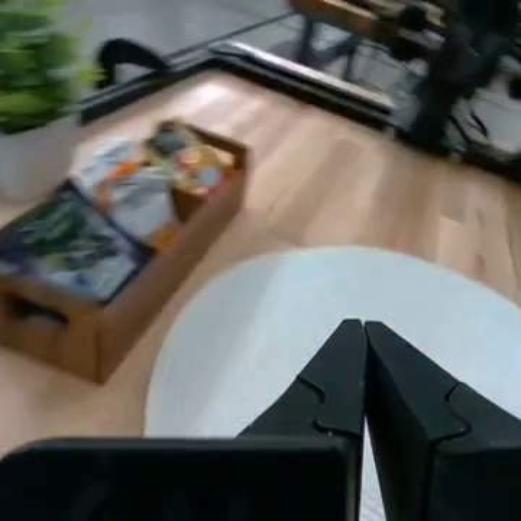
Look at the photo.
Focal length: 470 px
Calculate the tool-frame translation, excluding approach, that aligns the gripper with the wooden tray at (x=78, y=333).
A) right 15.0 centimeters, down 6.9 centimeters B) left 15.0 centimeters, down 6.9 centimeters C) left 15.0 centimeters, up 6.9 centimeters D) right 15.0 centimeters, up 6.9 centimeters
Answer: B
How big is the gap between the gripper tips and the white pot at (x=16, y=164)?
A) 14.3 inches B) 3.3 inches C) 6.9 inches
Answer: A
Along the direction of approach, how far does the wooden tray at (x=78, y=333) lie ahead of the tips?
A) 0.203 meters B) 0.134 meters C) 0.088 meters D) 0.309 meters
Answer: B
